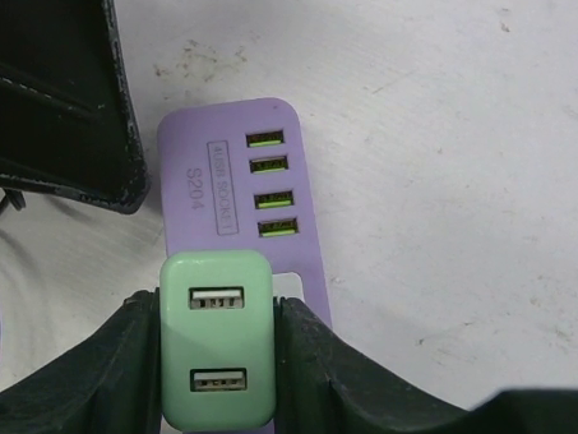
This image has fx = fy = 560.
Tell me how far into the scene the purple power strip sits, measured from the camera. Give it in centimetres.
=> 18.1
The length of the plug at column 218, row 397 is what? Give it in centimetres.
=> 3.9
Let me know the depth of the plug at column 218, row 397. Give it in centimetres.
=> 11.9
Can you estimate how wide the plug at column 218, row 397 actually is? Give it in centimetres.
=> 2.4
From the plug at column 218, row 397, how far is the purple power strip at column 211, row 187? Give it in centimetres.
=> 8.0
